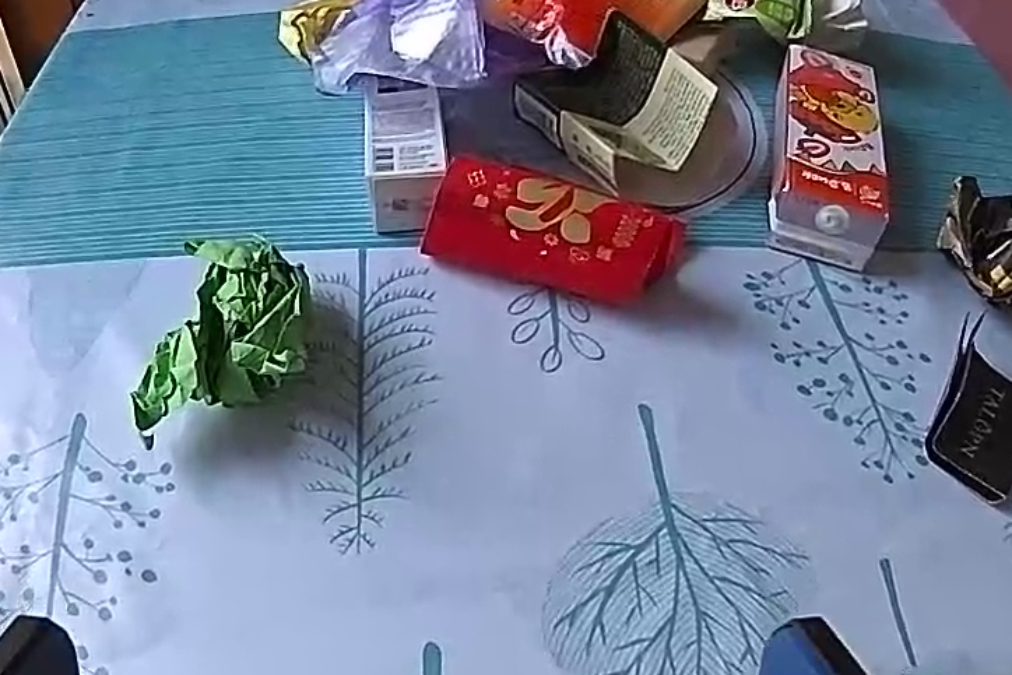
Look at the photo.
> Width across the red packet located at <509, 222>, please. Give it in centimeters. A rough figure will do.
I'd estimate 4 centimeters.
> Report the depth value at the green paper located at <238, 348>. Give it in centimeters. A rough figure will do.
I'd say 30 centimeters.
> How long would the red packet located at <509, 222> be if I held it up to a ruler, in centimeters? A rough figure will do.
It measures roughly 10 centimeters.
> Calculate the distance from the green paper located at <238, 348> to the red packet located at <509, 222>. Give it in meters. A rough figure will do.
The distance is about 0.12 meters.
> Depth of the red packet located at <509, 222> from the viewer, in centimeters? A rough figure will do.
34 centimeters from the camera.
